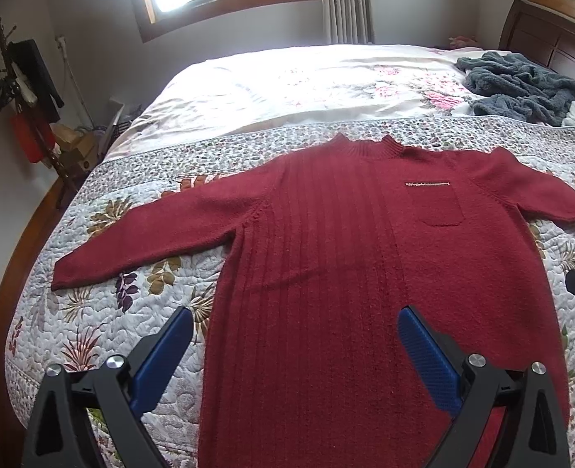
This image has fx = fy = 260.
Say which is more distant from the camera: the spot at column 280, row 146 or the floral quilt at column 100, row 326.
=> The spot at column 280, row 146.
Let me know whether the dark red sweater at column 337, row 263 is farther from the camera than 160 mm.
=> Yes.
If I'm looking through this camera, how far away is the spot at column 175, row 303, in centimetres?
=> 31.0 cm.
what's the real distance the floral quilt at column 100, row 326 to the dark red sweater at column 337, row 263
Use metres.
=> 0.359 m.
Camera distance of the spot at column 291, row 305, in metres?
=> 0.285 m.
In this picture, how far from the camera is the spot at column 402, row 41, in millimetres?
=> 1271 mm.
